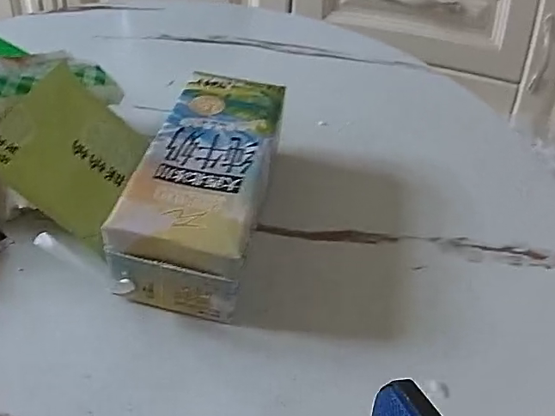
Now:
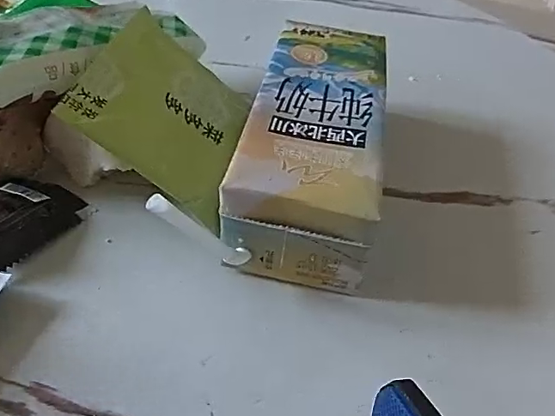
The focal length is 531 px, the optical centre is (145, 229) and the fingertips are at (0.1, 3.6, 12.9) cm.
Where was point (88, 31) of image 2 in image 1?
[12, 81]
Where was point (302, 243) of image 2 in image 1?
[175, 276]
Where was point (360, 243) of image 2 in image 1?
[225, 277]
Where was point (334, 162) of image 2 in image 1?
[207, 206]
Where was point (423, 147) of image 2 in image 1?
[317, 188]
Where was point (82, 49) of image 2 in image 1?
[4, 99]
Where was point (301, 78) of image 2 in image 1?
[194, 128]
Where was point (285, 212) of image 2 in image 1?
[159, 249]
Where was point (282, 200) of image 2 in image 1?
[156, 239]
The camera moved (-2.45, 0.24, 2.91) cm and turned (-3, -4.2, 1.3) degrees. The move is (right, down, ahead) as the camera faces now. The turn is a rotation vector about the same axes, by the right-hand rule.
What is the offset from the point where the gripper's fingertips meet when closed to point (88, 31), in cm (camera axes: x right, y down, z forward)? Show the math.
Same point in image 1: (12, 81)
Lens distortion: too large to triangulate
Depth ≈ 21.8 cm
Right of the camera ≈ -2.5 cm
Down from the camera ≈ -8.6 cm
Offset = (right, down, depth) − fingertips = (-2.5, -8.6, 21.8) − (0.1, 3.6, 12.9) = (-2.6, -12.2, 8.9) cm
Between the fingers? no
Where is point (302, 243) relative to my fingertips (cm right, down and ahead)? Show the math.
Same point in image 1: (175, 276)
Lens distortion: small
Corrected for the turn = (175, 276) rotated by (3, 4.2, -1.3) degrees = (215, 247)
Shift in x = 215 − 302 = -87 px
Pixels from centre = 215 − 145 = 70 px
Depth = (focal length × move right − pixels from centre × move ahead) / shift = (531 × (-2.45) − 70 × 2.91) / (-87) = (-1300.95 − 203.7) / (-87) = -1504.65 / (-87) = 17.3 cm
Right of the camera ≈ 5.3 cm
Down from the camera ≈ 0.5 cm
Offset = (right, down, depth) − fingertips = (5.3, 0.5, 17.3) − (0.1, 3.6, 12.9) = (5.2, -3.1, 4.4) cm
Between the fingers? no
